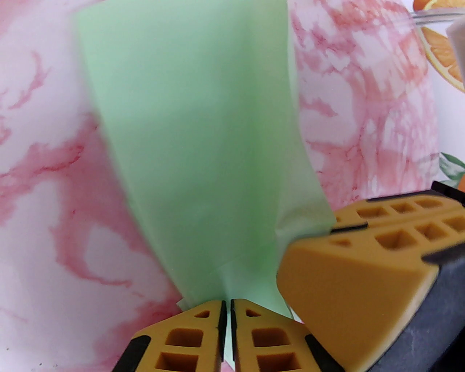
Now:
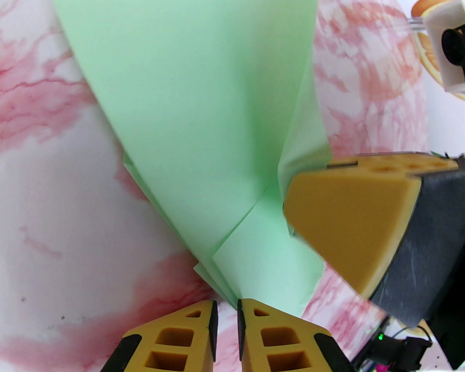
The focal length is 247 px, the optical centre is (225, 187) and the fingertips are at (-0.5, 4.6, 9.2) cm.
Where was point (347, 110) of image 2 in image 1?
[335, 137]
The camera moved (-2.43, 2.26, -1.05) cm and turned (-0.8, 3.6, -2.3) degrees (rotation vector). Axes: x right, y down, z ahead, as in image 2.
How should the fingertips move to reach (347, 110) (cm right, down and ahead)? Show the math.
Same point in image 1: (335, 137)
Lens distortion: too large to triangulate
Depth ≈ 13.7 cm
Right of the camera ≈ 7.8 cm
Down from the camera ≈ -4.9 cm
Offset = (right, down, depth) − fingertips = (7.8, -4.9, 13.7) − (-0.5, 4.6, 9.2) = (8.3, -9.5, 4.5) cm
If I closed now, would that point be between the fingertips? no
